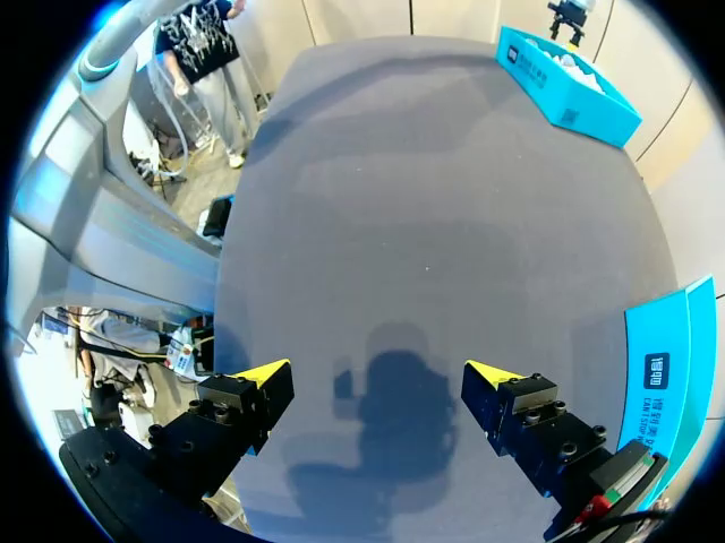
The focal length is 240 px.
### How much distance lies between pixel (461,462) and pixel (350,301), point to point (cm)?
24.6 cm

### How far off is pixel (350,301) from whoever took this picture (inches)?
11.0 in

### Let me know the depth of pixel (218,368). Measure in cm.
27.1 cm

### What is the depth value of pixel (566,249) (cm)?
26.7 cm

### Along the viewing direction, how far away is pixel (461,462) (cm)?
21.2 cm

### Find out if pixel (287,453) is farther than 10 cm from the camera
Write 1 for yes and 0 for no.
1

